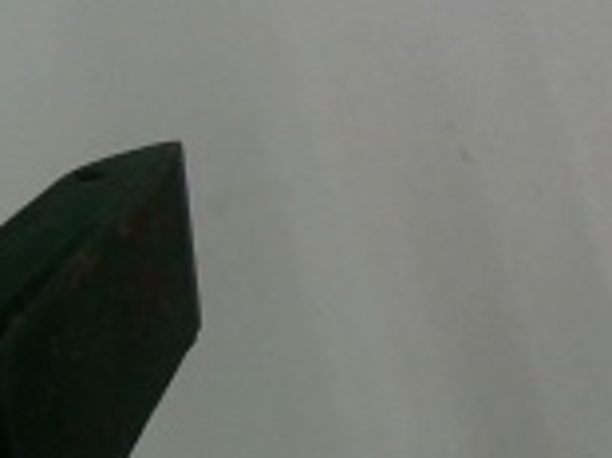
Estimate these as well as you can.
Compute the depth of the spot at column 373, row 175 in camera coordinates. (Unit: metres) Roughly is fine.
approx. 0.20 metres
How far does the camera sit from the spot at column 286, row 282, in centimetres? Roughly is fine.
approx. 20 centimetres
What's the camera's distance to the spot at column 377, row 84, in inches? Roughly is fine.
approx. 8 inches
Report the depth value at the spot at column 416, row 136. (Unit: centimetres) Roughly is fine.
approx. 20 centimetres
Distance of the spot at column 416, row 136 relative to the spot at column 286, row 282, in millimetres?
approx. 45 millimetres
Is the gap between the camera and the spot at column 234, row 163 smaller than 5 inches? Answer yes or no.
no
